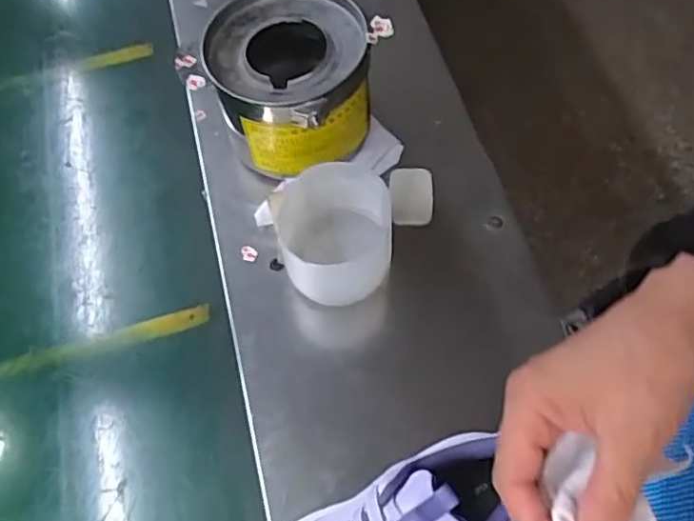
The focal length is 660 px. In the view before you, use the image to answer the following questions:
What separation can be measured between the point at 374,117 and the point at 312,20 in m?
0.11

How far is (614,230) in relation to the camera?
1.53m

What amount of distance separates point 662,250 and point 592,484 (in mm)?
106

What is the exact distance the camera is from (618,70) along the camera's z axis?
5.233 ft

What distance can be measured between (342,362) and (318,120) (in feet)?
0.65

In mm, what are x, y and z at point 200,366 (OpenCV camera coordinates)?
(-129, 93, 574)

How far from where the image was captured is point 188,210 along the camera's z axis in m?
0.62

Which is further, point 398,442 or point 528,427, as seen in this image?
point 398,442

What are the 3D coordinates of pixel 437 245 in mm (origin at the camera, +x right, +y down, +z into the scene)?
(81, -14, 589)

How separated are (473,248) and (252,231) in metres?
0.20

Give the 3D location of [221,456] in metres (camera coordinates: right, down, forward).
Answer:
(-0.102, 0.159, 0.529)

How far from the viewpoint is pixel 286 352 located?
0.54 meters

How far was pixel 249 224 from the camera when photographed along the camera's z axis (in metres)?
0.60

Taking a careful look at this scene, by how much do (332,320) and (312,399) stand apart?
0.247 feet

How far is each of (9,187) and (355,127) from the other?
364 millimetres

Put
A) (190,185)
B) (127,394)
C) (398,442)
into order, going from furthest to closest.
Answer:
(190,185) → (127,394) → (398,442)

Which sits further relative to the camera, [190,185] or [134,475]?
[190,185]

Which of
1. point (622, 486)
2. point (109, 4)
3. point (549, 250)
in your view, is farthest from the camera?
point (549, 250)

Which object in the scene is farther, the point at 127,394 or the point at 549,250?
the point at 549,250

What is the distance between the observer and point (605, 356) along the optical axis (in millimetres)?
272

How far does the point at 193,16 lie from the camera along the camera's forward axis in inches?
28.32

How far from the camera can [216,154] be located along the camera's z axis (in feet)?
2.08

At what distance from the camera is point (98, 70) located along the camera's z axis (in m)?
0.75
